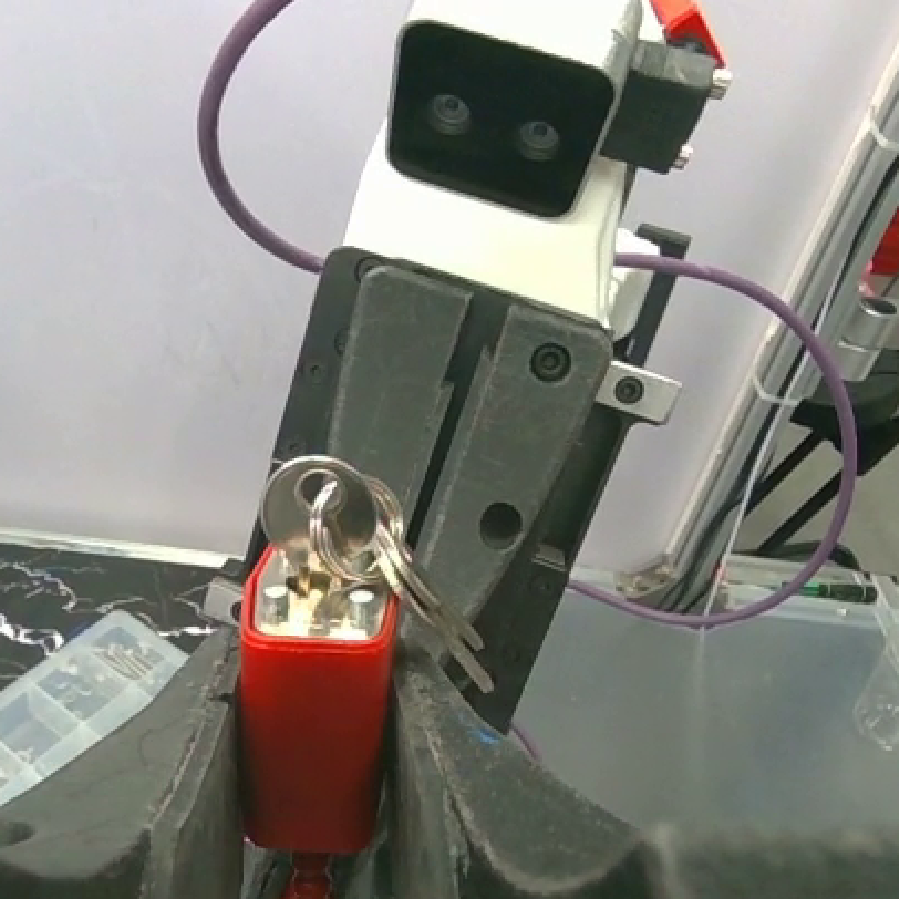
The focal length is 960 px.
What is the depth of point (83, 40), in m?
0.661
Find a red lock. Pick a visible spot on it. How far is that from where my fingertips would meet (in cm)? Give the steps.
Where the fingertips would meet: at (314, 652), depth ≈ 14.9 cm
Red lock: at (317, 634), depth ≈ 11.0 cm
Ahead = object depth − fingertip depth = 11.0 − 14.9 = -3.9 cm
Right of the fingertips ≈ 0.1 cm
Down from the fingertips ≈ -0.7 cm
Distance = √(ahead² + right² + down²) = √((-3.9)² + 0.1² + (-0.7)²) = 4.0 cm
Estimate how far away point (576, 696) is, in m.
0.840
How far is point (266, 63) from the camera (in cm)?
66.2
